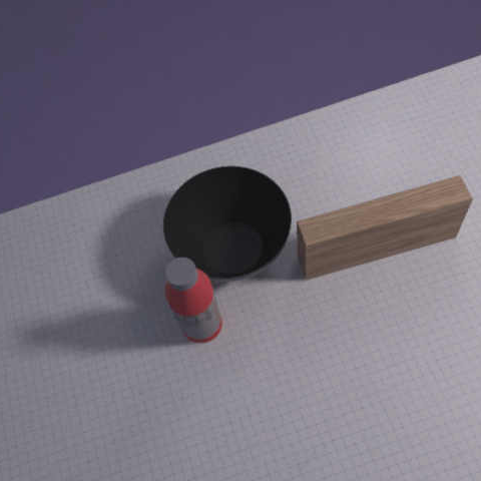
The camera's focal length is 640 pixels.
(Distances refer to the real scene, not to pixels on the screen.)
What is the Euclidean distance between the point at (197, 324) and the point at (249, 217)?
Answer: approximately 0.17 m
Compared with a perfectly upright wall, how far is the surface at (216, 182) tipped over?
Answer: approximately 23°
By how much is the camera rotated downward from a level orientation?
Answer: approximately 62°
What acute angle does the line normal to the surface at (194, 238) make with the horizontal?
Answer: approximately 36°
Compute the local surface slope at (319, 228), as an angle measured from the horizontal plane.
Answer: approximately 0°
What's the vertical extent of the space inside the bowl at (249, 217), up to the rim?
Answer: approximately 0.07 m
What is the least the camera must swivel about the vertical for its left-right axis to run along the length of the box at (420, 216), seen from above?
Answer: approximately 15°
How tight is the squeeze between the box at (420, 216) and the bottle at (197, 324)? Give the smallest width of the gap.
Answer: approximately 0.11 m
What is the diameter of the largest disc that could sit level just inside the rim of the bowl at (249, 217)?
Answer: approximately 0.14 m
